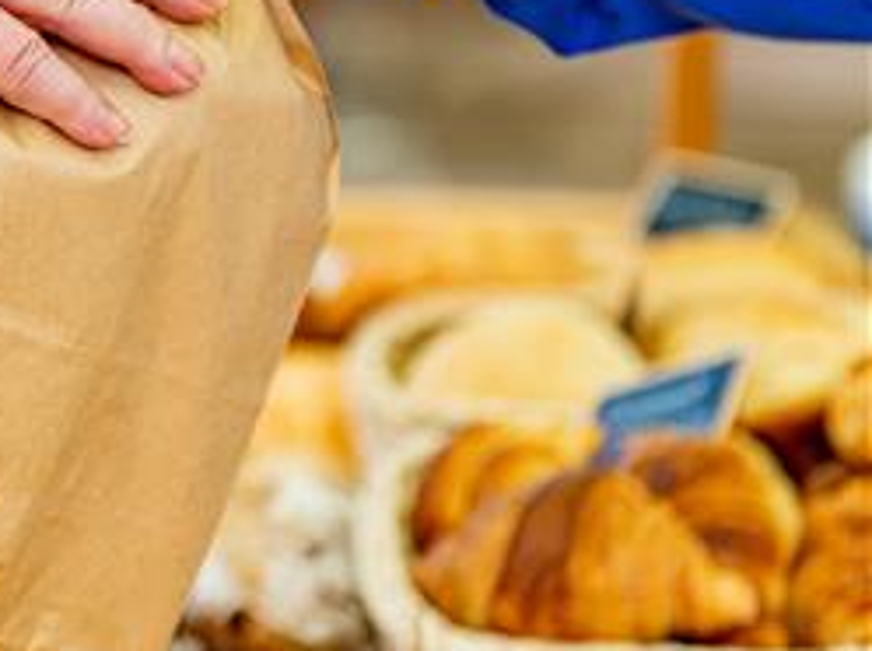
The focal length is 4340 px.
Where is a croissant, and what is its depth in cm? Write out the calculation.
Location: (586, 568)
Edge pixels: (418, 561), (754, 589)
Apparent size = √((754 - 418)² + (589 - 561)²) = 337 px
Physical size ≈ 14.5 cm
Distance = focal length × physical size / apparent size = 4340 × 14.5 / 337 = 186.7 cm
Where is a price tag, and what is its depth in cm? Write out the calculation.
Location: (670, 404)
Edge pixels: (604, 428), (740, 376)
Apparent size = √((740 - 604)² + (428 - 376)²) = 146 px
Physical size ≈ 6.9 cm
Distance = focal length × physical size / apparent size = 4340 × 6.9 / 146 = 205.1 cm
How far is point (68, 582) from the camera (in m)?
1.598
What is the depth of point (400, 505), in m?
2.024
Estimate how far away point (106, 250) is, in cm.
157.1
